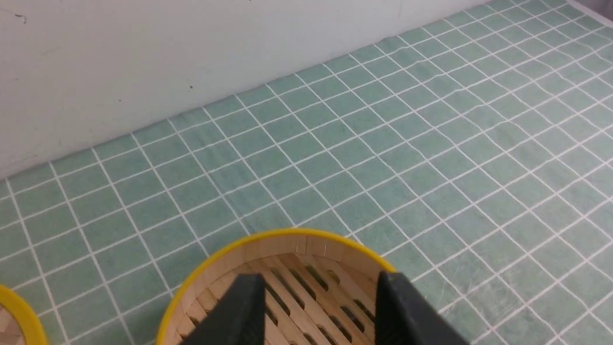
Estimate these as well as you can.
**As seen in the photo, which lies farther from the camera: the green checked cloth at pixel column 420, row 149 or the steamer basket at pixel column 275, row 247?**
The green checked cloth, by depth.

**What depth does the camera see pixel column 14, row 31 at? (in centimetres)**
About 49 centimetres from the camera.

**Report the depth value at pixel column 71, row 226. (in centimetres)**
Close to 56 centimetres.

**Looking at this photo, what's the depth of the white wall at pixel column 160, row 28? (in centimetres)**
The depth is 58 centimetres.

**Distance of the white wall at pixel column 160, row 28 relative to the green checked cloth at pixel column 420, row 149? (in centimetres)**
They're about 34 centimetres apart.

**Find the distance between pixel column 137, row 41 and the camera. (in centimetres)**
That's 58 centimetres.

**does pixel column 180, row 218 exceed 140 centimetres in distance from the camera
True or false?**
False.

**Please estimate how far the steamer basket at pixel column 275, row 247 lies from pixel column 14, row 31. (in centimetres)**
The distance is about 32 centimetres.

